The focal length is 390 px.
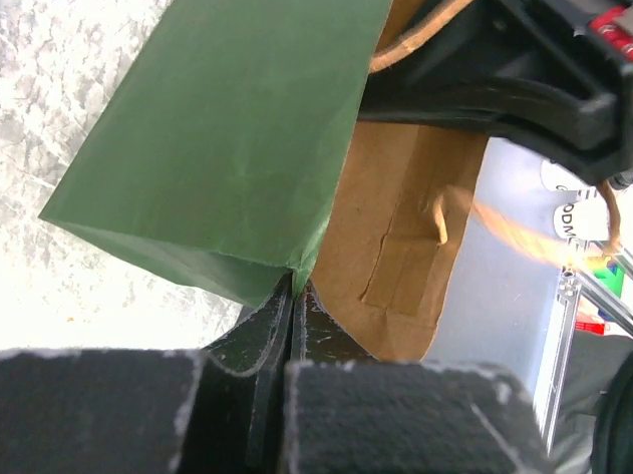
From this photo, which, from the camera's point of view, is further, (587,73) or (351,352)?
(587,73)

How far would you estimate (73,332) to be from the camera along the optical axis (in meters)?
0.321

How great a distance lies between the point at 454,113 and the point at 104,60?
1.045 ft

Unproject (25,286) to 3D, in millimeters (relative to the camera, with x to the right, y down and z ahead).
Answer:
(-231, 39, 306)

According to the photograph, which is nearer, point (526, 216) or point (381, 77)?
point (381, 77)

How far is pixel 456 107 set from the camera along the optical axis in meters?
0.170

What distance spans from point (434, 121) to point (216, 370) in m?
0.175

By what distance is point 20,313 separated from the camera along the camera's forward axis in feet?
0.995

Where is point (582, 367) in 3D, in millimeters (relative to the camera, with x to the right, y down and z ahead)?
(596, 293, 873)

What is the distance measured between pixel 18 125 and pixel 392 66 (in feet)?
0.987

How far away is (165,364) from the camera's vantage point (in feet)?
0.111

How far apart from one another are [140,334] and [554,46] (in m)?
0.355

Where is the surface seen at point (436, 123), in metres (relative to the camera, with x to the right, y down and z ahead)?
(0.058, -0.055, 0.189)

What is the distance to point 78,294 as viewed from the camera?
32.5 cm

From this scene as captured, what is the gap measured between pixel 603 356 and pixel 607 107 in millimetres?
974

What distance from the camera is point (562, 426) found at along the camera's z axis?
82.8 centimetres

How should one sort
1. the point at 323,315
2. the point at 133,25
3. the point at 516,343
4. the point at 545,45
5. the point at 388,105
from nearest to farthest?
the point at 323,315 → the point at 545,45 → the point at 388,105 → the point at 133,25 → the point at 516,343

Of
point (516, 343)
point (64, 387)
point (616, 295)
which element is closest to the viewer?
point (64, 387)

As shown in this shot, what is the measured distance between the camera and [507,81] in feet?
0.468

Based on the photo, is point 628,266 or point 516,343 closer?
point 516,343

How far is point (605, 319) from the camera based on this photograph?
823 mm

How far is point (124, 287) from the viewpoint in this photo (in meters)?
0.343

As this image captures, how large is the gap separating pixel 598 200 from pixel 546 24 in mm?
667
